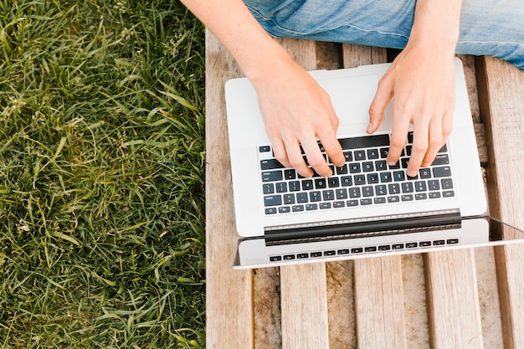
Question: Let me know whether the silver laptop @ x=353, y=187 exceeds 90 cm in width.
Answer: No.

Question: What length does the laptop keyboard have (centimeters)?
Answer: Around 27.3 cm.

Question: How long is the laptop hinge in reality (centimeters)?
Answer: Around 28.1 cm.

Question: what depth is the spacebar key @ x=364, y=141 at
Answer in centimeters.
Answer: Around 108.9 cm.

Question: Looking at this photo, what's the depth of the silver laptop @ x=353, y=187 (centimeters)?
Answer: Around 107.8 cm.

